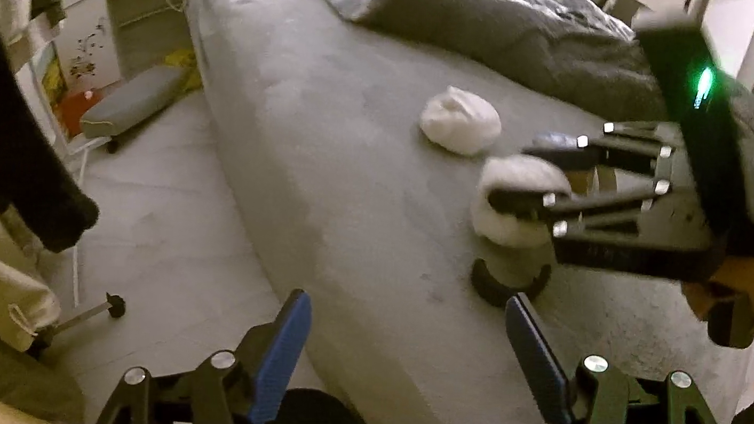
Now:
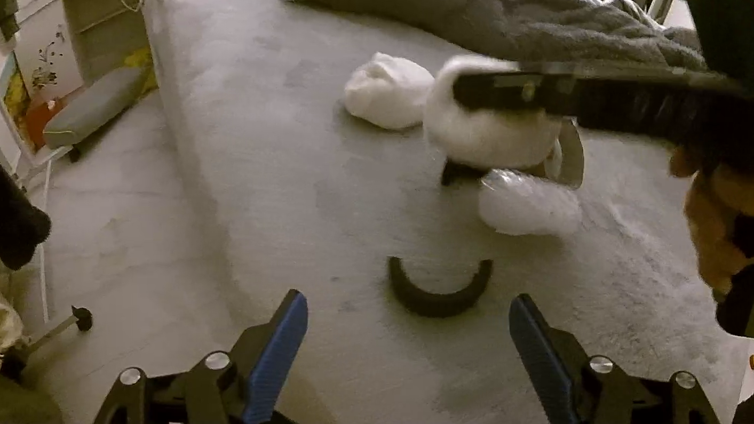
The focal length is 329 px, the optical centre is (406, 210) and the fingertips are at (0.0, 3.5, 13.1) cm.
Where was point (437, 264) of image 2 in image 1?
[510, 266]
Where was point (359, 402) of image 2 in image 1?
[443, 376]
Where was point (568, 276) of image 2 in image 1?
[601, 281]
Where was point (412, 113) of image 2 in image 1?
[481, 143]
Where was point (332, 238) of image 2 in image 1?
[420, 242]
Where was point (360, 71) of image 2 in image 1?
[434, 101]
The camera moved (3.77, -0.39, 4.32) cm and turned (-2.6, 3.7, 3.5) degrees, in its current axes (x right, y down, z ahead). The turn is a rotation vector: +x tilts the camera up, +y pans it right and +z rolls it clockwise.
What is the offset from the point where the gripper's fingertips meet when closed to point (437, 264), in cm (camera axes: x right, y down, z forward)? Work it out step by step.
In image 1: (510, 266)
Lens distortion: too large to triangulate
Depth by eye ~ 17.1 cm
Right of the camera = (x - centre x) * depth / focal length = (437 - 406) * 17.1 / 329 = 1.6 cm
Down from the camera = (y - centre y) * depth / focal length = (264 - 210) * 17.1 / 329 = 2.8 cm
From the fingertips = (right, down, depth) - fingertips = (1.6, 2.8, 17.1) - (0.0, 3.5, 13.1) = (1.6, -0.7, 4.0) cm
Between the fingers? no
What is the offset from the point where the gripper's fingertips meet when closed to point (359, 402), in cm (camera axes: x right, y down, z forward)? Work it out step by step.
In image 1: (443, 376)
Lens distortion: too large to triangulate
Depth by eye ~ 13.6 cm
Right of the camera ~ -2.2 cm
Down from the camera ~ 9.1 cm
From the fingertips = (right, down, depth) - fingertips = (-2.2, 9.1, 13.6) - (0.0, 3.5, 13.1) = (-2.2, 5.6, 0.5) cm
Between the fingers? no
